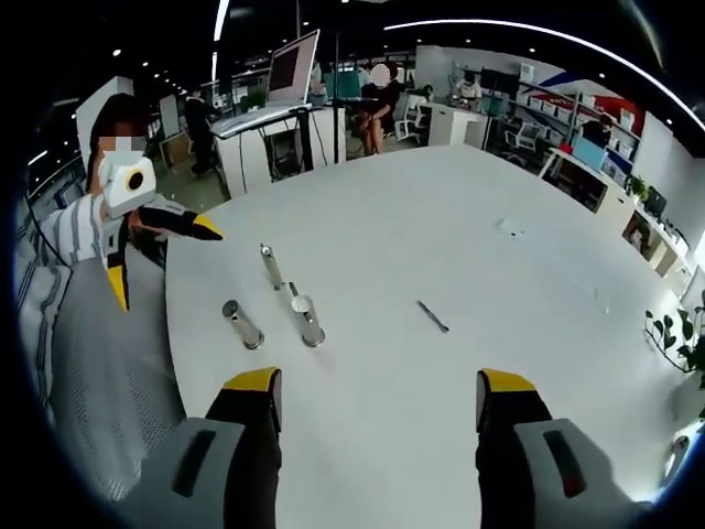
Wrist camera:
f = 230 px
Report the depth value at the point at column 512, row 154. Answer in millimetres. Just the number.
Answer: 3431
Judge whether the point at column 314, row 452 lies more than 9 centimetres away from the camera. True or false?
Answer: true
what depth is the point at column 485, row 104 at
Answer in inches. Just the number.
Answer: 114.5
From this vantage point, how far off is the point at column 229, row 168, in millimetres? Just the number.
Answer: 1608
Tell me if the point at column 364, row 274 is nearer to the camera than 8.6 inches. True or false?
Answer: false
